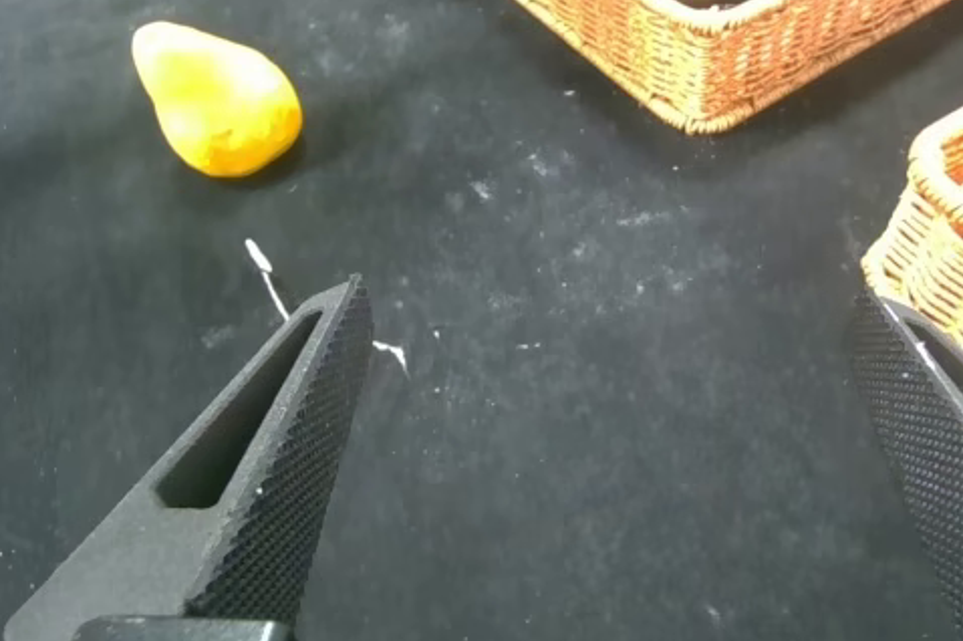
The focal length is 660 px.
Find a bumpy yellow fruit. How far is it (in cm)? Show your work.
Position in the image: (226, 101)
Edges: (158, 116), (275, 66)
Size in pixels = sqrt((275 - 158)^2 + (116 - 66)^2) = 127 px
Physical size ≈ 6.6 cm
Distance = focal length * physical size / size in pixels = 660 * 6.6 / 127 = 34.3 cm
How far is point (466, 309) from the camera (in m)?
0.31
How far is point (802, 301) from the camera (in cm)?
29.3
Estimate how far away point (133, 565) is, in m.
0.07
